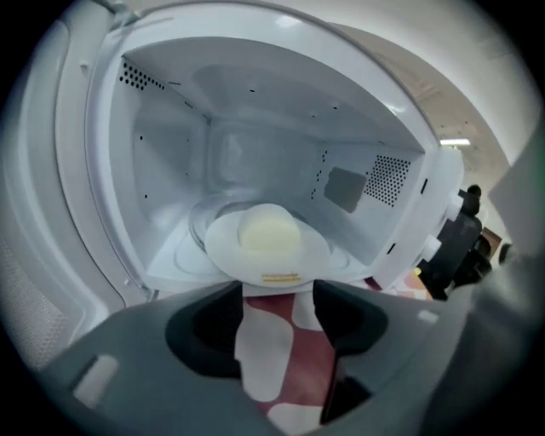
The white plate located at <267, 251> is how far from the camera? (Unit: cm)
14.3cm

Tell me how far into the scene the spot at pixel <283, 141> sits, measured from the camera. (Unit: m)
0.296m

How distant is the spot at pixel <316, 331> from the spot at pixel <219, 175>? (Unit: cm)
35.1cm

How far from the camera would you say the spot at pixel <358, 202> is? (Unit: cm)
19.6cm

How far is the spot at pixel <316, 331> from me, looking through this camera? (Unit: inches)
4.6in

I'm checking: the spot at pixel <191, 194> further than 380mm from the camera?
no

